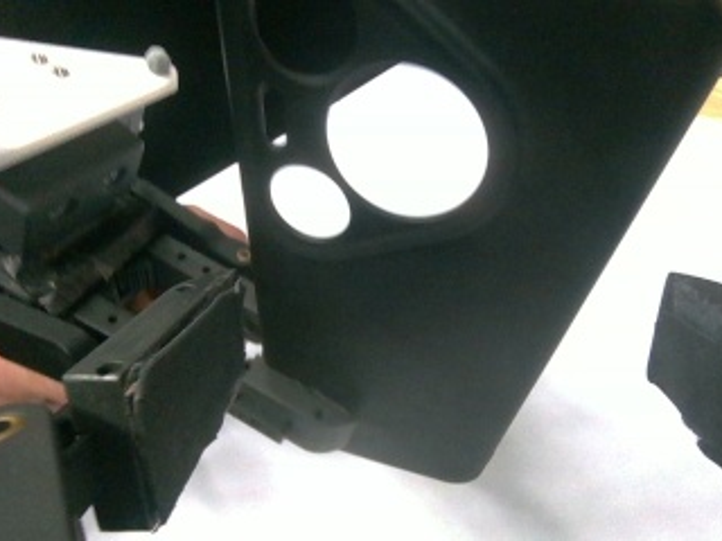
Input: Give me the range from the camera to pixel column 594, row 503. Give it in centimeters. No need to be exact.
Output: 21 cm
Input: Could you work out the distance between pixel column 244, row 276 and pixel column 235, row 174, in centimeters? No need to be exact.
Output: 34 cm
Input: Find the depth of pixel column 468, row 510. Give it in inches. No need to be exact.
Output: 9 in
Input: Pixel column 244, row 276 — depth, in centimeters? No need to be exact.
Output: 18 cm
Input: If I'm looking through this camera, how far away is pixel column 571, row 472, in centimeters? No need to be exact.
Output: 22 cm
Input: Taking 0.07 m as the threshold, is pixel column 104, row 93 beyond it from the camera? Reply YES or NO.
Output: YES
